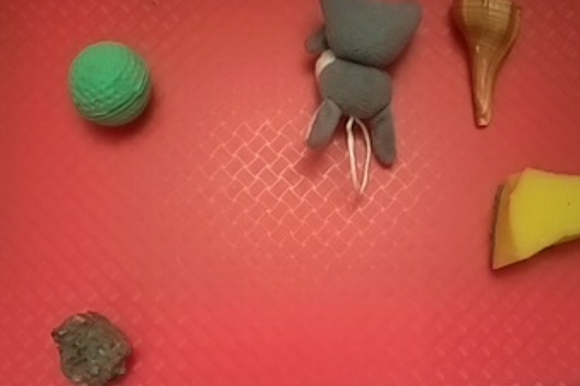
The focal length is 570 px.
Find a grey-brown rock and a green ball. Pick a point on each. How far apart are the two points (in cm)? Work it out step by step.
Grey-brown rock: at (95, 352), depth ≈ 27.9 cm
Green ball: at (110, 84), depth ≈ 28.5 cm
Gap across the image ≈ 13.5 cm
Depth gap = 28.5 − 27.9 = 0.6 cm
Straight-line distance = √(gap across the image² + depth gap²) = √(13.5² + 0.6²) = 13.5 cm
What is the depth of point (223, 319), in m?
0.298
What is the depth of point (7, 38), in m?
0.316
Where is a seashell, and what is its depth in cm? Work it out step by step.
Location: (486, 30)
Opposite edges: (465, 45), (517, 33)
Span in pixels = √((517 − 465)² + (45 − 33)²) = 53 px
Actual span ≈ 2.8 cm
Distance = focal length × actual span ÷ span in pixels = 570 × 2.8 ÷ 53 = 30.1 cm
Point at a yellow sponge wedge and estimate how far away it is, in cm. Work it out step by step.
Location: (551, 215)
Opposite edges: (536, 170), (562, 242)
Span in pixels = √((562 − 536)² + (242 − 170)²) = 77 px
Actual span ≈ 3.9 cm
Distance = focal length × actual span ÷ span in pixels = 570 × 3.9 ÷ 77 = 28.9 cm
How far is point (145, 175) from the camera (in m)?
0.307
